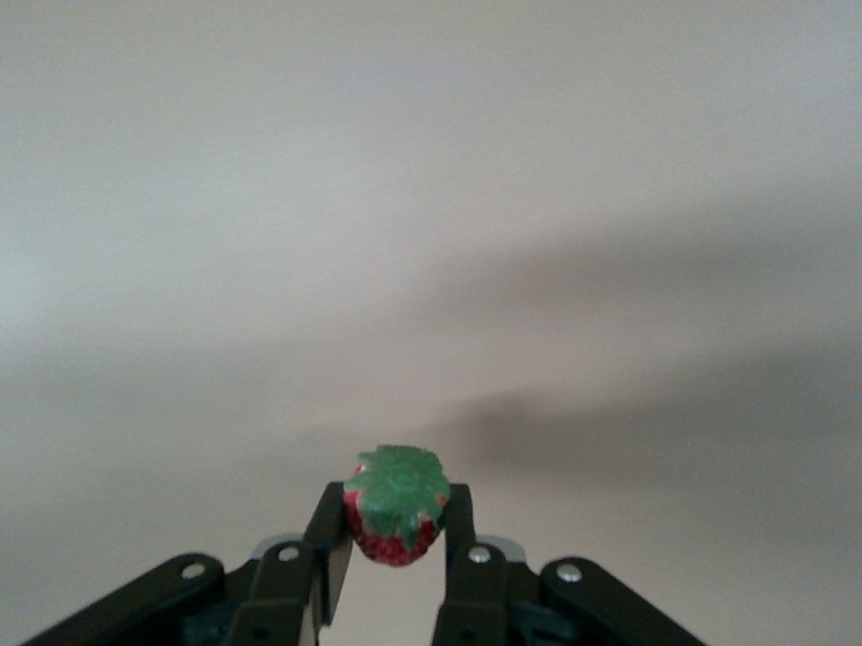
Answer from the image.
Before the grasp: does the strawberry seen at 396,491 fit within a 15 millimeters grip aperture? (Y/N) N
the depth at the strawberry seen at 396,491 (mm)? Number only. 140
